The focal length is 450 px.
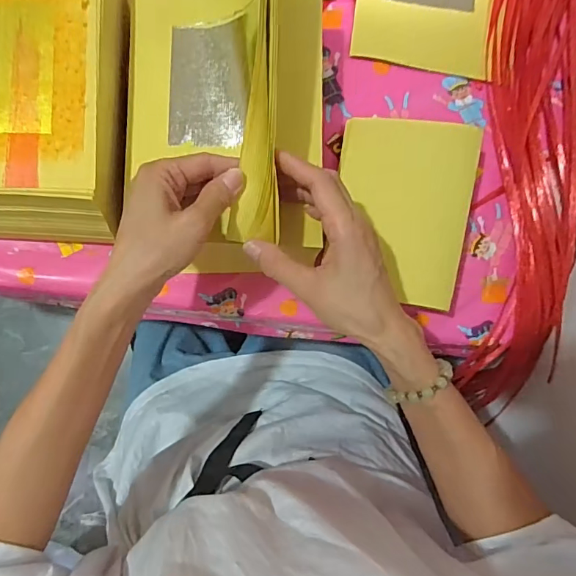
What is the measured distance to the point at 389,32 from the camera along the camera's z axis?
1.551ft

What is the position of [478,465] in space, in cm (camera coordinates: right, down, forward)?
(13.2, 12.7, 33.3)

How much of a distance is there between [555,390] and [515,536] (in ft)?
0.56

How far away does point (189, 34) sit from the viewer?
1.243 feet

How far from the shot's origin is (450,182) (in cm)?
41.9

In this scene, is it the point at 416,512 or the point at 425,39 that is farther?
the point at 425,39

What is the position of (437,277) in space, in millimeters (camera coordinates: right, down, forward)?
(126, -8, 410)

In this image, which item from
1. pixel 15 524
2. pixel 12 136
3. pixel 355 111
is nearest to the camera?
pixel 15 524

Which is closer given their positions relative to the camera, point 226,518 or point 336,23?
point 226,518

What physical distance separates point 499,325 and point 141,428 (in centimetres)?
41.4

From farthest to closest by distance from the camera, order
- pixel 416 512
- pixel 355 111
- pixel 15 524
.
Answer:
pixel 355 111 → pixel 416 512 → pixel 15 524

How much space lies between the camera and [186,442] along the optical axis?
0.49 m

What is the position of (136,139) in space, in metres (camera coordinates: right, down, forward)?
(-0.128, -0.124, 0.368)

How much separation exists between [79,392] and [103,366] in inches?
0.91

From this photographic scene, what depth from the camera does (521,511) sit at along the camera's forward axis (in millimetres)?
346

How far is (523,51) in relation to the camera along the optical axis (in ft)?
1.55

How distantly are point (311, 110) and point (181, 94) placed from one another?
110mm

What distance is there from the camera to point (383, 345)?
0.32 metres

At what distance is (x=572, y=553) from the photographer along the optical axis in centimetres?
32.4

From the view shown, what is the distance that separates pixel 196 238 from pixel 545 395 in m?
0.39

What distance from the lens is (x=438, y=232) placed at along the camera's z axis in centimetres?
41.3

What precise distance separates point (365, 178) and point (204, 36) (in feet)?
0.61

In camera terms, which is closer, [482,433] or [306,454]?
[482,433]
